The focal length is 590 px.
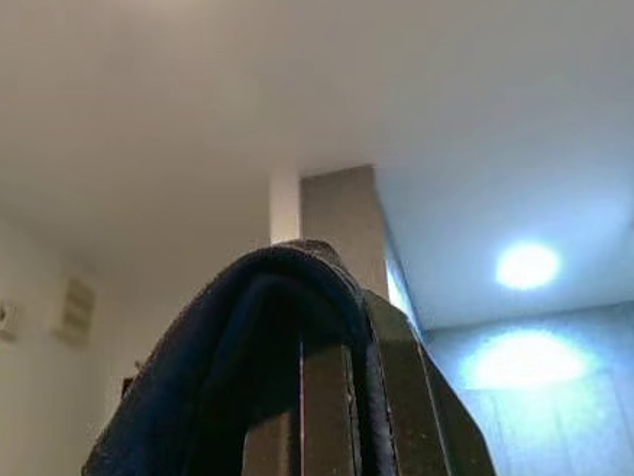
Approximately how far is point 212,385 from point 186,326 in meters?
0.010

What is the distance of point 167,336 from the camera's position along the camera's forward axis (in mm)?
90

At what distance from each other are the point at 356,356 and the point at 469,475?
2.1 centimetres

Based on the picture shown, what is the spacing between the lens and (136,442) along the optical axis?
8.1 cm

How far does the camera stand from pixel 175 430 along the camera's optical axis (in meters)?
0.081

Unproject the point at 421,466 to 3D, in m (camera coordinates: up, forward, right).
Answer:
(-0.026, 0.067, 0.012)

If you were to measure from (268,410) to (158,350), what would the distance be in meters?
0.023

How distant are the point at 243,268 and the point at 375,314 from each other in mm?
21

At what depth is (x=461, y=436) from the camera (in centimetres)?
7.3

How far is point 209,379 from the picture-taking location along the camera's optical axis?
83mm

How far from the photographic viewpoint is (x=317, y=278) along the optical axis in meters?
0.087

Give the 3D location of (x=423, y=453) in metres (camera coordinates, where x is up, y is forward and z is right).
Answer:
(-0.024, 0.067, 0.012)

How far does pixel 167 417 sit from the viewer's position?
0.267 feet

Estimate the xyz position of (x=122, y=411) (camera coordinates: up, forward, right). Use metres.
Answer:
(-0.025, 0.086, -0.029)

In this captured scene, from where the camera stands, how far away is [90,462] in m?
0.084

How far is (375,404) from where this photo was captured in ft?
0.241

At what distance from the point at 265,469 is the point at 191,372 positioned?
20 millimetres
